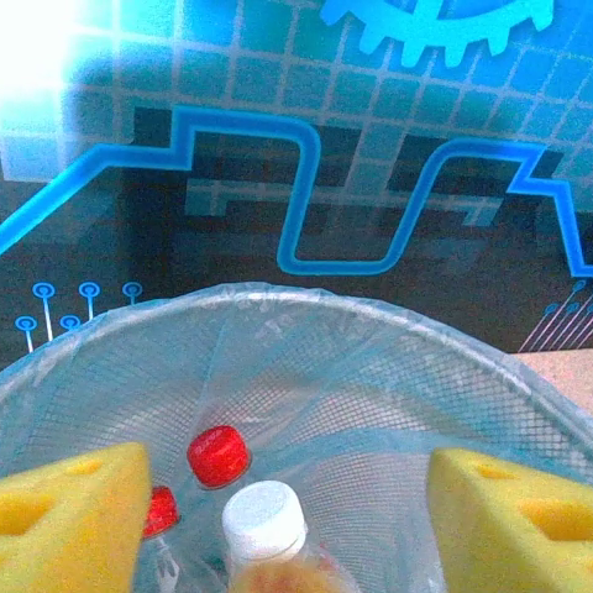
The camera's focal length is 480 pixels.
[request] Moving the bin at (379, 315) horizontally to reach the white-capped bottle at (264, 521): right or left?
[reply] Left
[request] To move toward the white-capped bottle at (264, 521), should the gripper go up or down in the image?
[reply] Down
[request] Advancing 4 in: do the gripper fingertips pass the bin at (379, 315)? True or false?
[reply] False
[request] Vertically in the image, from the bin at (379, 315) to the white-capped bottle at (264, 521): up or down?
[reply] Down
